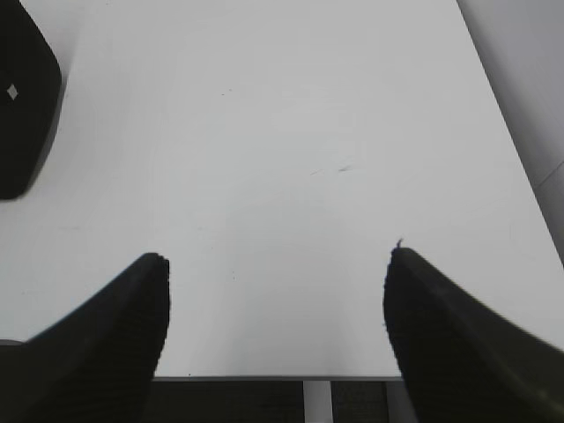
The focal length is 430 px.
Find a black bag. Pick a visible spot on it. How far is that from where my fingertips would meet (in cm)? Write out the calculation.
Where the fingertips would meet: pixel (279, 286), depth ≈ 12.1 cm
Black bag: pixel (26, 106), depth ≈ 37.7 cm
Ahead = object depth − fingertip depth = 37.7 − 12.1 = 25.6 cm
Right of the fingertips ≈ -22.1 cm
Down from the fingertips ≈ -10.3 cm
Distance = √(ahead² + right² + down²) = √(25.6² + (-22.1)² + (-10.3)²) = 35.4 cm
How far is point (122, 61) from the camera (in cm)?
46.4
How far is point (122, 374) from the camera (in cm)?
8.8
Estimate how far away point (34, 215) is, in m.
0.362
